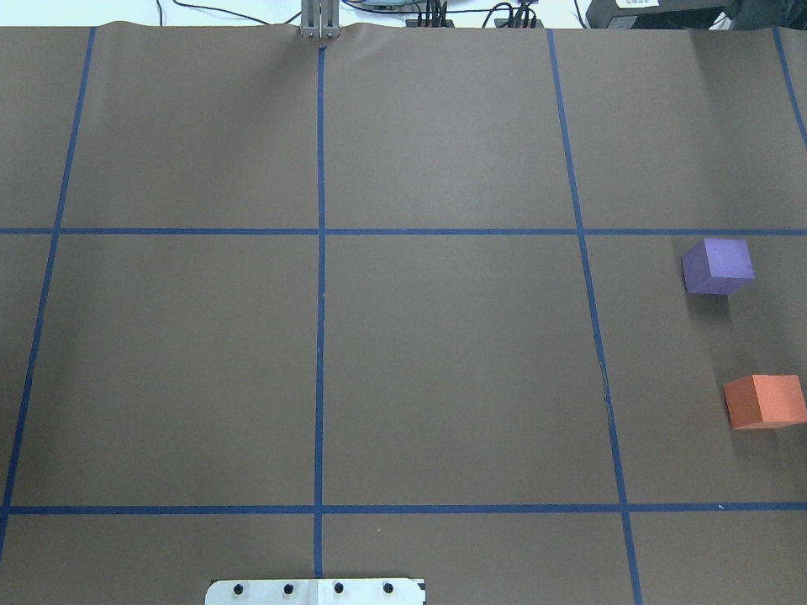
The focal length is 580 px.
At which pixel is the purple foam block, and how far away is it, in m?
(714, 265), 0.822 m
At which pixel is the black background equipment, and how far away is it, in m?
(742, 15), 1.147 m
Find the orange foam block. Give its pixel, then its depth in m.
(754, 402), 0.758 m
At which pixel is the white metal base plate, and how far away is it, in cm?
(320, 591), 70.5 cm
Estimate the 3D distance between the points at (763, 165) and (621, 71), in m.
0.277
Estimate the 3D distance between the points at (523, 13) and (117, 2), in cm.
81.9
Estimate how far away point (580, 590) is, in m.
0.729
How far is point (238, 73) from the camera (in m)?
1.013
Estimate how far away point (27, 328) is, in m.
0.840
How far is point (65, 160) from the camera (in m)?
0.938
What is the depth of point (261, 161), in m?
0.944
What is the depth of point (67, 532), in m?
0.742
